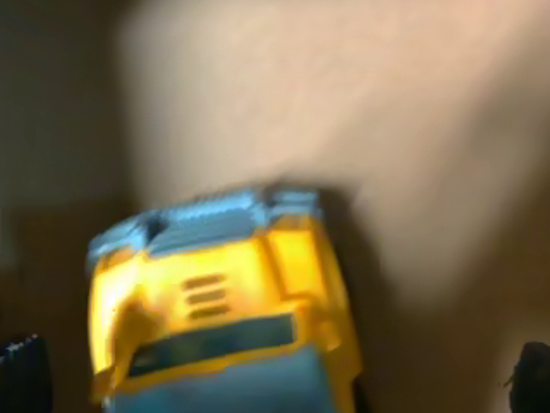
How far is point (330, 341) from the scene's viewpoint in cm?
9.9

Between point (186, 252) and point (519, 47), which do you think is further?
point (519, 47)

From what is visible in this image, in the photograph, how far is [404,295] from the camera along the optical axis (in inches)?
6.39

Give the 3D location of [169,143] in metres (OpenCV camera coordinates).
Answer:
(-0.028, -0.017, 0.149)

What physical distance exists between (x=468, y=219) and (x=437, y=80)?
41 mm

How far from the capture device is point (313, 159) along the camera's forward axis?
15.3 centimetres

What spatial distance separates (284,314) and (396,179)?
6.7 centimetres

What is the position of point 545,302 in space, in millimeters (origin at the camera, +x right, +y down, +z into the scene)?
(81, 28, 167)

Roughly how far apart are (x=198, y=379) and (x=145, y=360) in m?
0.01

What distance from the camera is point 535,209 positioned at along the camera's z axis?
16.1 centimetres

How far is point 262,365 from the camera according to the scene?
93mm

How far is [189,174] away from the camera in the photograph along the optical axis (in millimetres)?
151

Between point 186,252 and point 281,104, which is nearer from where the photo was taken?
point 186,252

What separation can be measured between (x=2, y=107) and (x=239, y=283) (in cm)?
8.5

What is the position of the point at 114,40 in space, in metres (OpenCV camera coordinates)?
(-0.042, -0.043, 0.143)

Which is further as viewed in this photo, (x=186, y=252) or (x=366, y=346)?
(x=366, y=346)

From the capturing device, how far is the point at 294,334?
3.90 inches

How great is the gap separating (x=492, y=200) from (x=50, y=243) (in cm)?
12.4

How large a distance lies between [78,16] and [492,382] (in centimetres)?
15.7

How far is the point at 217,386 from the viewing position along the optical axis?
0.09m

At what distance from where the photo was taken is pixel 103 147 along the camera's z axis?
0.485 ft
